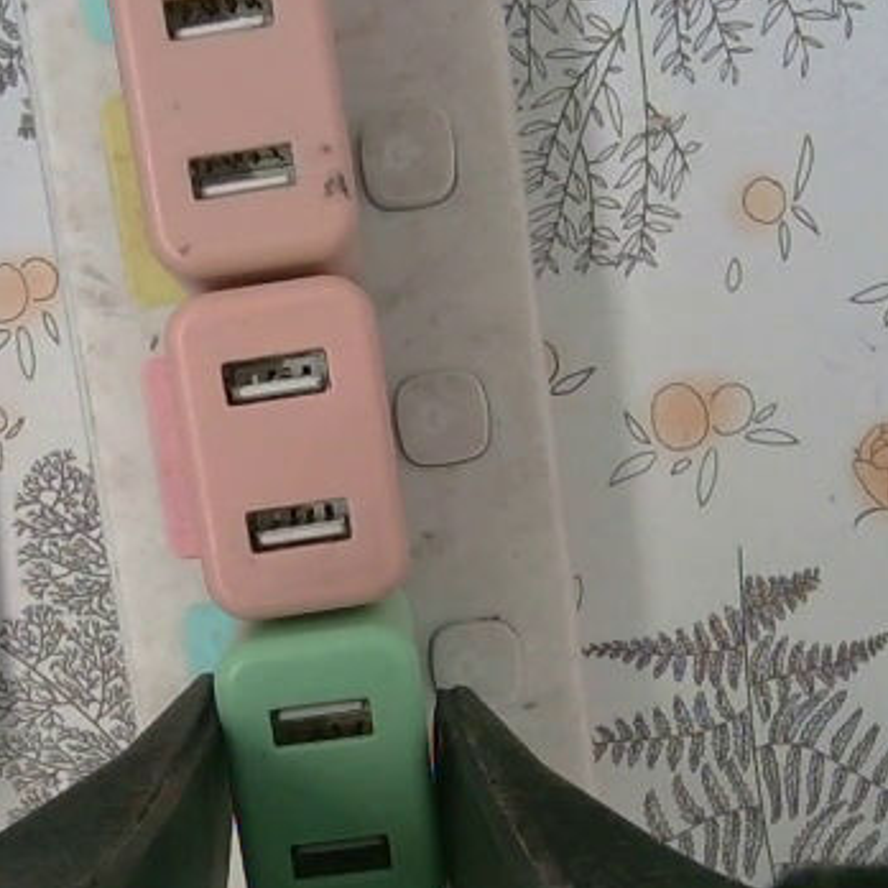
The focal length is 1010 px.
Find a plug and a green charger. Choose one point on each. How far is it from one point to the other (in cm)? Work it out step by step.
Plug: at (228, 67), depth ≈ 11.7 cm
Green charger: at (320, 695), depth ≈ 12.4 cm
Difference across the image ≈ 7.5 cm
Depth difference = 12.4 − 11.7 = 0.7 cm
Distance = √(difference across the image² + depth difference²) = √(7.5² + 0.7²) = 7.5 cm
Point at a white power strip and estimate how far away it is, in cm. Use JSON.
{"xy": [422, 31], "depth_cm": 15.8}
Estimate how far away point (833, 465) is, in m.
0.195
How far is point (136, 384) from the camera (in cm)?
16.6
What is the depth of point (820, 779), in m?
0.202
